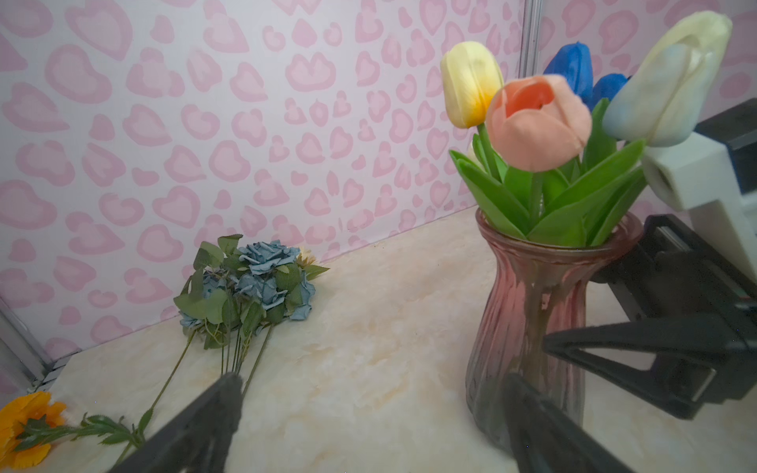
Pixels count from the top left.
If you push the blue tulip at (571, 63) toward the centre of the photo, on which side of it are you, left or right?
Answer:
right
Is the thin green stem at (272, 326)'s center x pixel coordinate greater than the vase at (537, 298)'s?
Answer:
no
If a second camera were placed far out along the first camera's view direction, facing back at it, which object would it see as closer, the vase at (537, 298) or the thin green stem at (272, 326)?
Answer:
the thin green stem
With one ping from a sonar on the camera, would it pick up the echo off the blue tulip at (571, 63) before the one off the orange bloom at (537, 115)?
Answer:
no
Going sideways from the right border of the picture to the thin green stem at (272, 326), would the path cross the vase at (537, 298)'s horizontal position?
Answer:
yes
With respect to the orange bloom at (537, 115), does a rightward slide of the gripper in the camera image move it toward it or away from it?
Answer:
toward it
